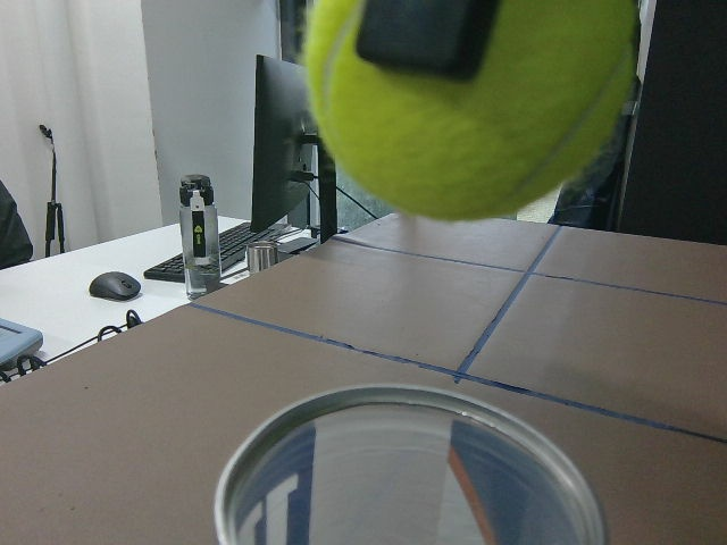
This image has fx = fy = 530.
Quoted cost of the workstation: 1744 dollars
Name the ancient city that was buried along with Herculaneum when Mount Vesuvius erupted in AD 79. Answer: Pompeii
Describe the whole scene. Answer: A fuzzy yellow-green ball with a dark piece against it hangs close to the camera, above a round, metal-rimmed object on a brown surface marked with lines. To the left, a white desk holds a monitor, a keyboard, a mouse and a clear bottle. A small black tripod stands near the pale wall in the background.
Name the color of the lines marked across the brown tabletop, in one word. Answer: Blue
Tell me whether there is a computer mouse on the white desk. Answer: Yes, there is.
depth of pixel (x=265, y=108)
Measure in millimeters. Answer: 966 millimetres
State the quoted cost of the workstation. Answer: The workstation's quoted cost is 1744 dollars.
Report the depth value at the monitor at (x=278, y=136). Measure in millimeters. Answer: 1056 millimetres
